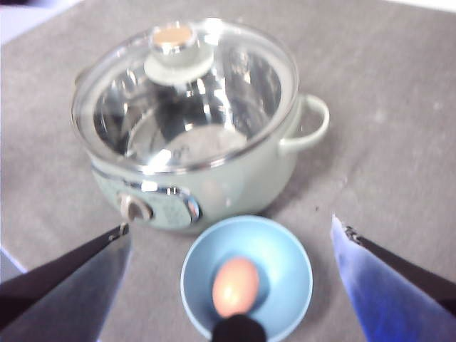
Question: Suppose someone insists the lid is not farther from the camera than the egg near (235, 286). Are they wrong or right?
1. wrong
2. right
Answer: 1

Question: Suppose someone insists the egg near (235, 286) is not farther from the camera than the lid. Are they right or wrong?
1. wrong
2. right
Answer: 2

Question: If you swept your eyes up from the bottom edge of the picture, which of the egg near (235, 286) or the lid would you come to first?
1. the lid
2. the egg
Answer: 2

